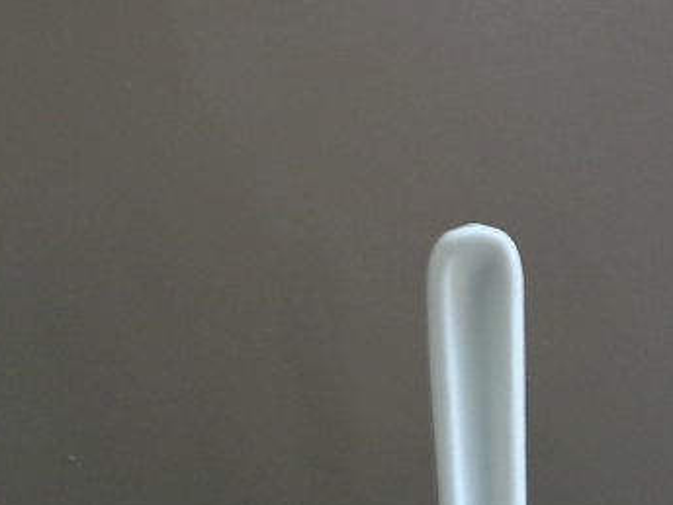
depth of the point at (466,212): 11.2 inches
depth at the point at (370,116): 11.9 inches
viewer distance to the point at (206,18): 13.0 inches
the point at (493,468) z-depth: 10.2 inches
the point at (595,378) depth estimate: 10.3 inches
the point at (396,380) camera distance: 10.9 inches
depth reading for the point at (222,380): 11.5 inches
